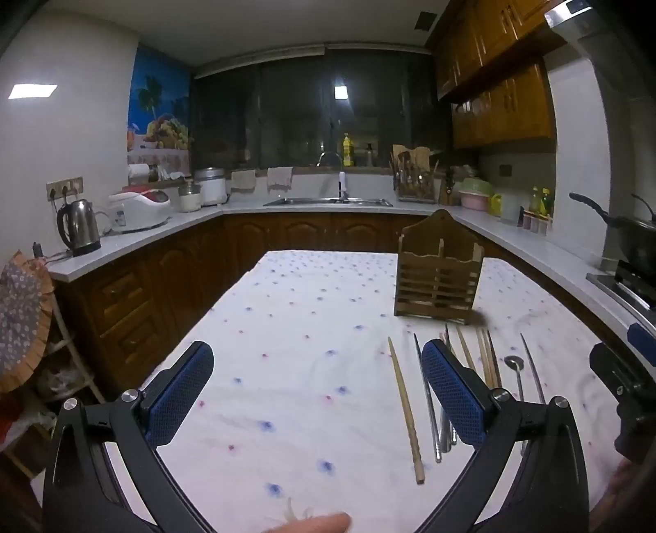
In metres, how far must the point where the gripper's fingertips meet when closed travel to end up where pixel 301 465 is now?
0.151

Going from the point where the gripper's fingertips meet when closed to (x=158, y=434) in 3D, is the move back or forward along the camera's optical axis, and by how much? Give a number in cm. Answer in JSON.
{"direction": "back", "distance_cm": 7.4}

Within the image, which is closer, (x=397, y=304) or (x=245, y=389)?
(x=245, y=389)

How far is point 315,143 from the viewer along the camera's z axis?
195.6cm

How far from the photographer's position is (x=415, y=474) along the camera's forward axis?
15.8 cm

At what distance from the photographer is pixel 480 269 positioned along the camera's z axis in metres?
0.343

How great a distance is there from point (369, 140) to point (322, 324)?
1.922 metres

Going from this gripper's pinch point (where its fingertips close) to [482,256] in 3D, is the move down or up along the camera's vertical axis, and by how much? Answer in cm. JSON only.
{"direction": "up", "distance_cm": 5.5}

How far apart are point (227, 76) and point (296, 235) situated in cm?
183.3

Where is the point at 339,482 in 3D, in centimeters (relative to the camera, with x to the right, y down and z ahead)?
(2.1, 18.5, 16.1)

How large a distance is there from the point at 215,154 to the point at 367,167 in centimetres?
141.1

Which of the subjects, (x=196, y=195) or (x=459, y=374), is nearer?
(x=459, y=374)

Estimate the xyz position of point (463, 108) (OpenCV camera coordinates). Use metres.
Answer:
(1.104, -1.203, 1.373)

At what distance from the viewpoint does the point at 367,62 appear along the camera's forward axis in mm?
1632

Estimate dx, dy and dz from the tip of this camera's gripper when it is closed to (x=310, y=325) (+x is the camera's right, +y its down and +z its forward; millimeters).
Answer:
(-8, 56, 275)

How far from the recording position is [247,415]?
9.17 inches

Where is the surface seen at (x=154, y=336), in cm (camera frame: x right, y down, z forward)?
(-73.4, 30.5, 95.9)

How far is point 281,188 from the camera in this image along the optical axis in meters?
1.960

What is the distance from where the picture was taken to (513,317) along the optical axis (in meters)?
0.372

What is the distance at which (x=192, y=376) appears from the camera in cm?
8.4

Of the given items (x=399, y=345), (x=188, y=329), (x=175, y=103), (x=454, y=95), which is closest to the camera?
(x=399, y=345)

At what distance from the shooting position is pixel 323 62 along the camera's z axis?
1.690 meters

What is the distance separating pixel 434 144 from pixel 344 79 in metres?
0.956

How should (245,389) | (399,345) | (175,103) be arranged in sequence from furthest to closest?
(175,103), (399,345), (245,389)

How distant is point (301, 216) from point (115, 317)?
3.695 feet

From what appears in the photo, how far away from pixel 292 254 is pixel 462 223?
36.47 inches

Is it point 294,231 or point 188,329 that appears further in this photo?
point 294,231
